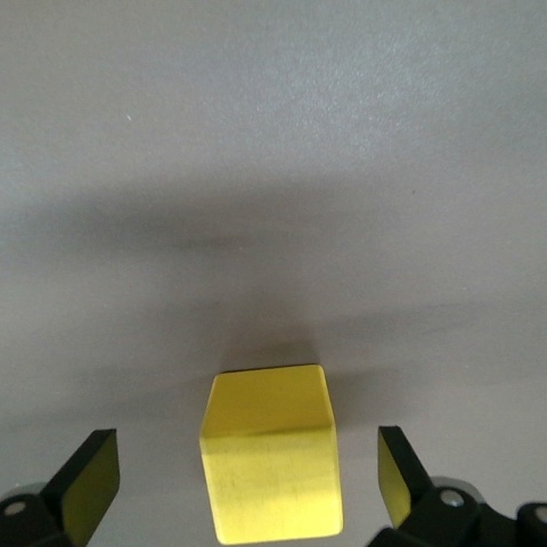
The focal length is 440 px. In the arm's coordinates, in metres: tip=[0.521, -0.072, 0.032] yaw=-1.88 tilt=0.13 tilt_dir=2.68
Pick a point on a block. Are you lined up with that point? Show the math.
Block: pixel (272, 468)
Where the gripper would land: (248, 435)
Offset right in the picture ≈ 0.010 m
Offset up in the picture ≈ -0.012 m
Picture right, in the arm's axes = (cos(yaw), sin(yaw)) = (cos(-1.88), sin(-1.88)) = (-0.304, -0.953)
Picture up, in the arm's axes = (-sin(yaw), cos(yaw)) = (0.953, -0.304)
Move = offset right × picture right + offset up × picture up = 0.010 × (-0.304, -0.953) + (-0.012) × (0.953, -0.304) = (-0.014, -0.006) m
Target = tip + move = (0.521, -0.072) + (-0.014, -0.006) = (0.507, -0.078) m
Length of the move = √((-0.014)² + (-0.006)²) = 0.015 m
Lined up (within 0.02 m)? 0.015 < 0.02, so yes
